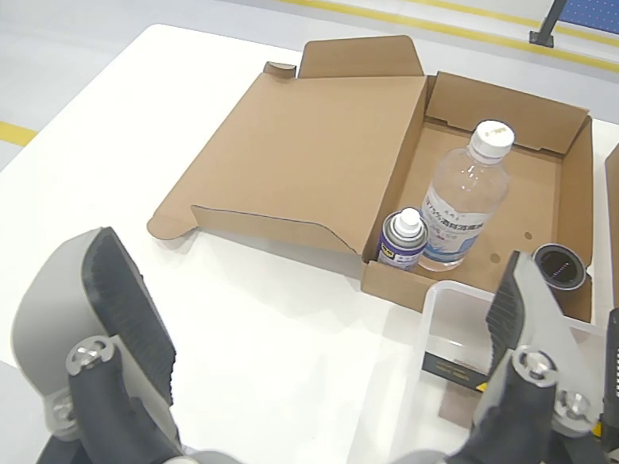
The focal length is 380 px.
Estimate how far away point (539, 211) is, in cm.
47.7
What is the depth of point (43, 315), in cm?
8.3
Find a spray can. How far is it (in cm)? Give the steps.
Location: (404, 232)
Endpoints: (381, 233), (425, 242)
Size in pixels = √((425 - 381)² + (242 - 233)²) = 45 px
Physical size ≈ 4.0 cm
Distance from the camera = focal length × physical size / size in pixels = 380 × 4.0 / 45 = 33.8 cm
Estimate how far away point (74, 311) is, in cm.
8.5
